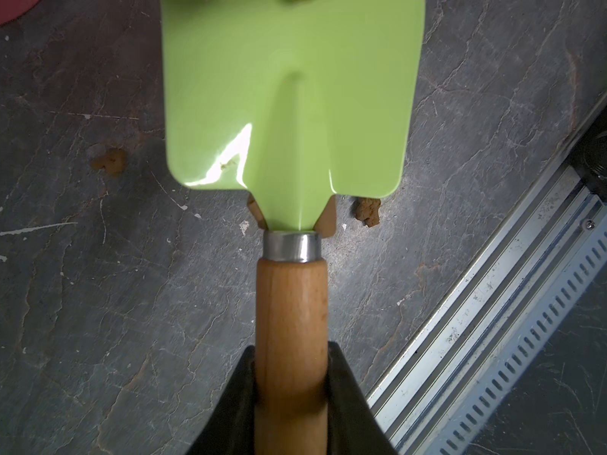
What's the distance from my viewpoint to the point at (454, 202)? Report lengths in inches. The z-distance from the camera to the point at (454, 202) is 10.1 in.
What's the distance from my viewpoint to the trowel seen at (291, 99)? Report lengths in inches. The z-distance from the camera to the trowel seen at (291, 99) is 2.7 in.
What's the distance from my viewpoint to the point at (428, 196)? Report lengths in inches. The z-distance from the camera to the point at (428, 196) is 9.8 in.
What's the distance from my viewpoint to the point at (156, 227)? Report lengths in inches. The z-distance from the camera to the point at (156, 227) is 7.9 in.
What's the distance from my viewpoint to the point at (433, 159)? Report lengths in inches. The z-distance from the camera to the point at (433, 159) is 9.7 in.
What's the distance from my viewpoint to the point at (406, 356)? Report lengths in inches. The z-distance from the camera to the point at (406, 356) is 10.4 in.
